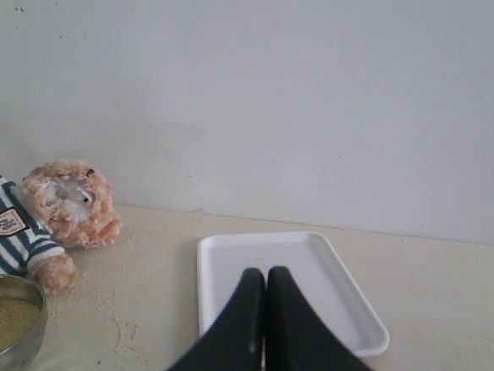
Need to align with the metal bowl seen at 15,359: what's my horizontal and vertical correction? Give it in m. No need to be exact.
left 0.20; down 0.18
The white tray seen at 327,285 closer than 0.3 metres to the fingertips? Return a boolean.
false
Please tell me the depth of the metal bowl seen at 15,359 as seen from the camera. Give it in m. No need to be exact.
0.34
